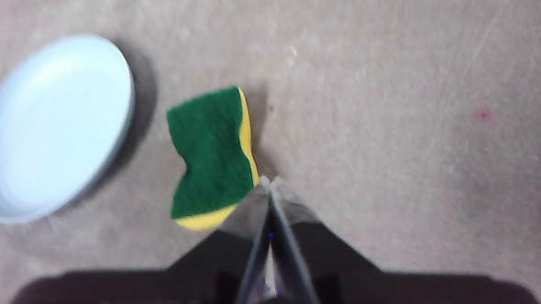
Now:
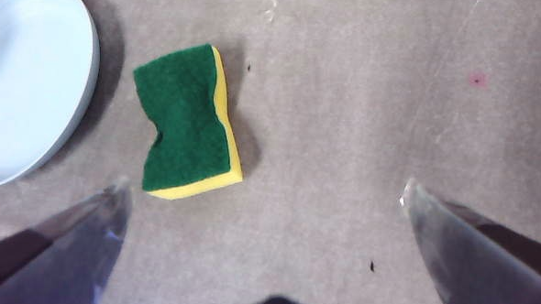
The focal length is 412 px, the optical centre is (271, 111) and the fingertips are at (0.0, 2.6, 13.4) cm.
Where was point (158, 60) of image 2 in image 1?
[189, 101]
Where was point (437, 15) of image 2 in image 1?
[444, 58]
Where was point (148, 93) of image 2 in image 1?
[178, 131]
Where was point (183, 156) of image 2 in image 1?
[211, 186]
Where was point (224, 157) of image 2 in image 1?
[248, 187]
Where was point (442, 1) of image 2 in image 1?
[447, 47]
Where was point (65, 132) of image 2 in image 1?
[99, 169]
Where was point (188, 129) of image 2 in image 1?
[215, 162]
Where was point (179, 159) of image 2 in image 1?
[206, 189]
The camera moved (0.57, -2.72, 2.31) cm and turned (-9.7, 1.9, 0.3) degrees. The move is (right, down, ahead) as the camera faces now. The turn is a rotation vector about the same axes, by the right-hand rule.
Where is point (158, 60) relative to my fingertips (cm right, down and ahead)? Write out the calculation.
Same point in image 1: (189, 101)
Lens distortion: small
With the camera's turn undone = (189, 101) rotated by (9.7, -1.9, -0.3) degrees = (173, 30)
Disparity in y = 30 − 60 = -30 px
Pixels from centre = 30 − 111 = -81 px
Depth = (focal length × move down − pixels from centre × move ahead) ÷ disparity = (412 × (-2.72) − (-81) × 2.31) ÷ (-30) = (-1120.64 − (-187.11)) ÷ (-30) = -933.53 ÷ (-30) = 31.1 cm
Right of the camera = (x − centre x) × depth ÷ focal length = (158 − 271) × 31.1 ÷ 412 = -8.5 cm
Down from the camera = (y − centre y) × depth ÷ focal length = (60 − 111) × 31.1 ÷ 412 = -3.8 cm
Offset = (right, down, depth) − fingertips = (-8.5, -3.8, 31.1) − (0.0, 2.6, 13.4) = (-8.5, -6.4, 17.7) cm
Is that point where the fingertips would close? no
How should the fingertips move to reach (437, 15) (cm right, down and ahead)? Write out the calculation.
Same point in image 1: (444, 58)
Lens distortion: small
With the camera's turn undone = (444, 58) rotated by (9.7, -1.9, -0.3) degrees = (434, -15)
Disparity in y = -15 − 15 = -30 px
Pixels from centre = -15 − 111 = -126 px
Depth = (focal length × move down − pixels from centre × move ahead) ÷ disparity = (412 × (-2.72) − (-126) × 2.31) ÷ (-30) = (-1120.64 − (-291.06)) ÷ (-30) = -829.58 ÷ (-30) = 27.7 cm
Right of the camera = (x − centre x) × depth ÷ focal length = (437 − 271) × 27.7 ÷ 412 = 11.2 cm
Down from the camera = (y − centre y) × depth ÷ focal length = (15 − 111) × 27.7 ÷ 412 = -6.5 cm
Offset = (right, down, depth) − fingertips = (11.2, -6.5, 27.7) − (0.0, 2.6, 13.4) = (11.2, -9.1, 14.3) cm
Is that point where the fingertips would close? no
